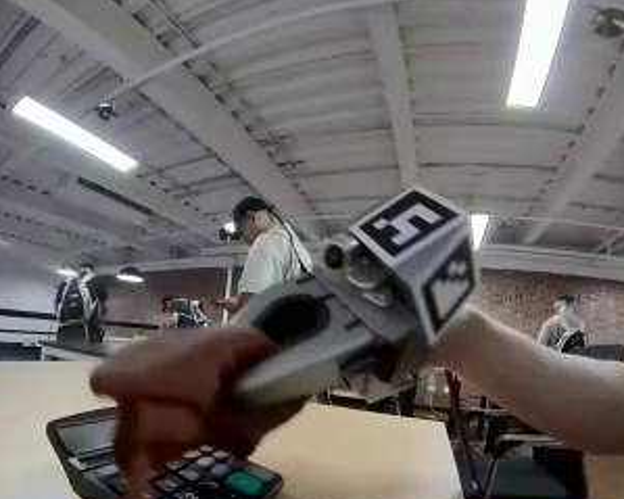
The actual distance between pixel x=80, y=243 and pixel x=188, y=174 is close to 2.96 m.
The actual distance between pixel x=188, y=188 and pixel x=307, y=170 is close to 1.66 m.
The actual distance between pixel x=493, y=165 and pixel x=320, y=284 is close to 3.84 m.
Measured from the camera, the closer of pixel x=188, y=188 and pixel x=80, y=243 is pixel x=188, y=188.
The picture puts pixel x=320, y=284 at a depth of 0.24 m.
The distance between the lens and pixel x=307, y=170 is 3.99 m.
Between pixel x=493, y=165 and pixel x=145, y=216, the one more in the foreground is pixel x=493, y=165.
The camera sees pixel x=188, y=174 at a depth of 4.01 m.
